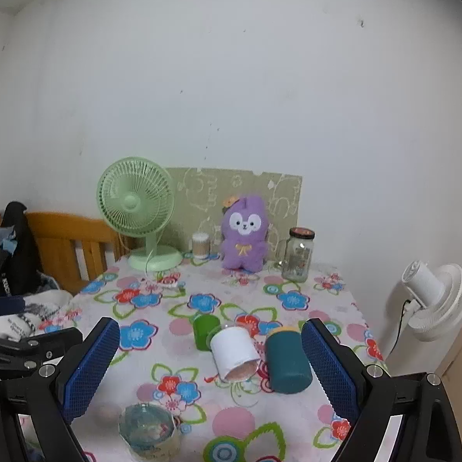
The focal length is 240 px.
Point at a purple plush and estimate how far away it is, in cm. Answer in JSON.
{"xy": [245, 221], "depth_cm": 67.7}
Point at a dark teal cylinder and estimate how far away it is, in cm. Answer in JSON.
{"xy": [290, 374], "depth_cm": 29.0}
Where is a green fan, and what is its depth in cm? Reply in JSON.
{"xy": [135, 196], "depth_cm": 56.3}
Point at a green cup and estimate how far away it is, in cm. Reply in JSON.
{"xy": [204, 324], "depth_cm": 40.0}
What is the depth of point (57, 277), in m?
0.971
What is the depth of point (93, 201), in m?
0.823
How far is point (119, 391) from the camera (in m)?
0.304
